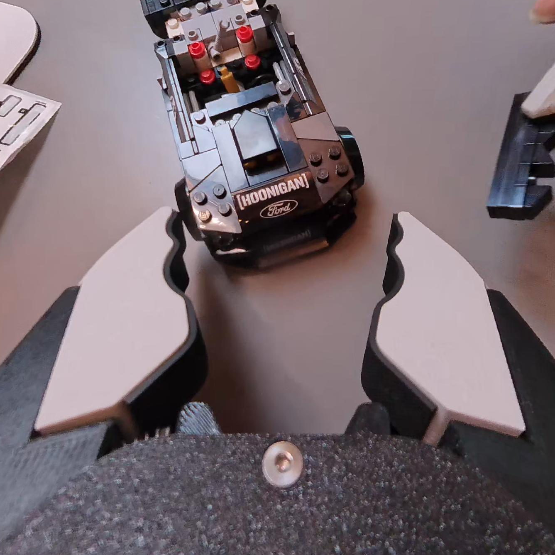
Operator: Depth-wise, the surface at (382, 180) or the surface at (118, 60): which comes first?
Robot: The surface at (382, 180).
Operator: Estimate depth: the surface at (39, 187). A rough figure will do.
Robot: 17cm.
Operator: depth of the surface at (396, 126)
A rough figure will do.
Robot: 15cm.
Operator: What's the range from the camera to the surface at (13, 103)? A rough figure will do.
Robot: 18cm.
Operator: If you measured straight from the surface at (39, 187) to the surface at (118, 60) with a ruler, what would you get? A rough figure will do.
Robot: 9cm.
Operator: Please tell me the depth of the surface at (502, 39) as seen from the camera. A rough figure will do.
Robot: 16cm.
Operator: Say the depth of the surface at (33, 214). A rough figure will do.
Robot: 17cm.
